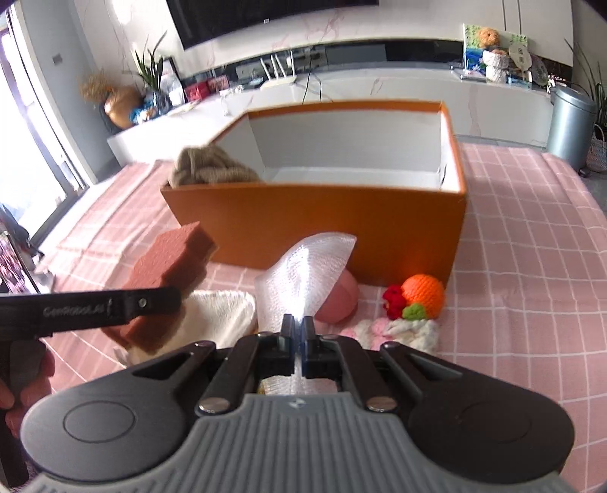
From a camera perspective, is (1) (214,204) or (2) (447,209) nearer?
(2) (447,209)

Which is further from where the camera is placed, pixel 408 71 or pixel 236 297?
pixel 408 71

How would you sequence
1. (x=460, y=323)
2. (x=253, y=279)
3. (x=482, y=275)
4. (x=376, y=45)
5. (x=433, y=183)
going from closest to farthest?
1. (x=460, y=323)
2. (x=482, y=275)
3. (x=253, y=279)
4. (x=433, y=183)
5. (x=376, y=45)

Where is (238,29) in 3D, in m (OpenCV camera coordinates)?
(-0.351, -1.318, 1.226)

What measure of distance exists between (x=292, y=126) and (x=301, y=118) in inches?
0.80

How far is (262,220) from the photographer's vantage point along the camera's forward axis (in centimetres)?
25.6

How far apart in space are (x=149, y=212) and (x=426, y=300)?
1.614 ft

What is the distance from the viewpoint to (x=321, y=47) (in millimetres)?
1309

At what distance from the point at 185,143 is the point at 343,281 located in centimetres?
193.2

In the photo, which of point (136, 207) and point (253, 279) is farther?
point (136, 207)

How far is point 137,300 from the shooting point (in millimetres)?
145

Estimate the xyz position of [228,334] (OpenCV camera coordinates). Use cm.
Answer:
(-6.8, 7.4, 26.0)

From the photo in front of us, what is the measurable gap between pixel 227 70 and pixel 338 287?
74.91 inches

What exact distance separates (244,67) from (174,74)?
0.574 meters

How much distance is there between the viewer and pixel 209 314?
0.920 ft

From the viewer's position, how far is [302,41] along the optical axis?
1.303m

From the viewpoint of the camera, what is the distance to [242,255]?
30.9cm

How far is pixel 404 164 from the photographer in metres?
0.381

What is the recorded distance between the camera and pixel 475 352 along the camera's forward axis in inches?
7.91

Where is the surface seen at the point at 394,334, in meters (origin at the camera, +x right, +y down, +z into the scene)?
(0.072, 0.059, 0.203)

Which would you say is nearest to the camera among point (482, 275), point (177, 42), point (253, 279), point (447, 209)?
point (447, 209)

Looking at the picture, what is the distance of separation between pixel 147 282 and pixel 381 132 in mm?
340

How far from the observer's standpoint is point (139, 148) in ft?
6.250
